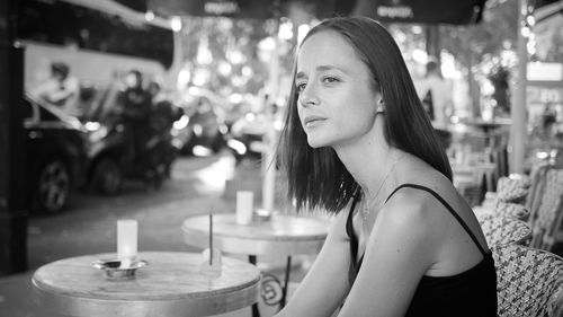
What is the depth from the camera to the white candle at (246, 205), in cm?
501.2
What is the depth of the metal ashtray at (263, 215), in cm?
518.8
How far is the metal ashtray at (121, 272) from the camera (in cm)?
330.7
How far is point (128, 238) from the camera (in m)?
3.658
